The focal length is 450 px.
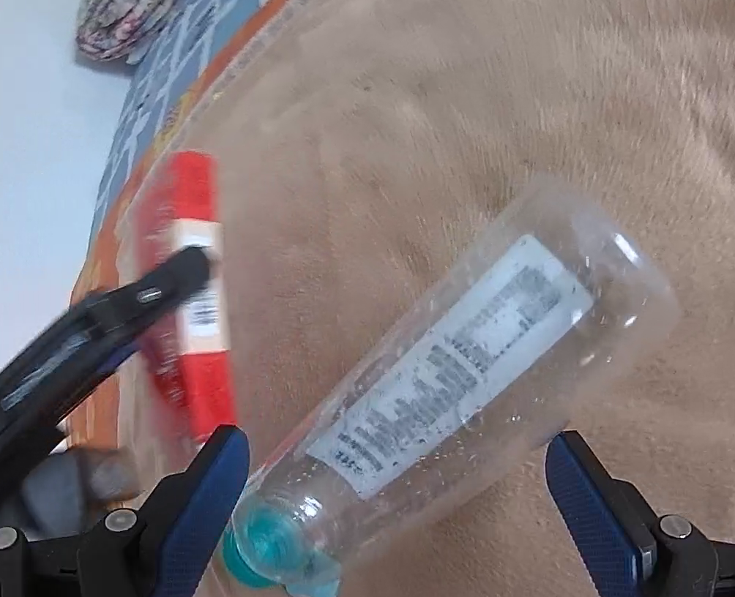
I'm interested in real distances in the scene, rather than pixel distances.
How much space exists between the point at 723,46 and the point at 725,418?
0.413ft

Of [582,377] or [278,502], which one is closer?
[582,377]

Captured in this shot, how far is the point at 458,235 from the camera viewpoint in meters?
0.165

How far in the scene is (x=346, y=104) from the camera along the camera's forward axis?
0.227 meters

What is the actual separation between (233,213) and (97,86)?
125.1cm

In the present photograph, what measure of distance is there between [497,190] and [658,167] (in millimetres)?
60

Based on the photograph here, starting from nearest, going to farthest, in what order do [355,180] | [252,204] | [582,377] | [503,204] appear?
[582,377] < [503,204] < [355,180] < [252,204]

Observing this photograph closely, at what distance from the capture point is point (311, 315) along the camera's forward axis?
21.1 centimetres

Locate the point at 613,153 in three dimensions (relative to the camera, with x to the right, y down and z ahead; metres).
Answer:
(0.081, -0.049, 0.129)

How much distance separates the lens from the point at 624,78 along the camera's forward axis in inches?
5.05

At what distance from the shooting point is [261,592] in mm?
202

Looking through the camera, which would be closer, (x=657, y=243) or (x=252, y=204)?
(x=657, y=243)

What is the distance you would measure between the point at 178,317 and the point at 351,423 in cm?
8.4

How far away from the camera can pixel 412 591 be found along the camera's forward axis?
0.476 feet

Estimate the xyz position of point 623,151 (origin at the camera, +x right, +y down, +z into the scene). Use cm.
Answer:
(8.4, -4.9, 12.6)

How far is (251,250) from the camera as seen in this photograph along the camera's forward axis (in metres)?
0.259

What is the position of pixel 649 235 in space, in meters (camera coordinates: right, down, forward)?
(0.086, -0.020, 0.117)

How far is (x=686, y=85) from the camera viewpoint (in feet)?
0.368

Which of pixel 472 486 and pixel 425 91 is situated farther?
pixel 425 91

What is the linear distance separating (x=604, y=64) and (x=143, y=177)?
56.6 cm

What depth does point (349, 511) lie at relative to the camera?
17.3 cm

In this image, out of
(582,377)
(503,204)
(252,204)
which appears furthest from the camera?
(252,204)

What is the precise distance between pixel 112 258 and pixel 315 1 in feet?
1.524
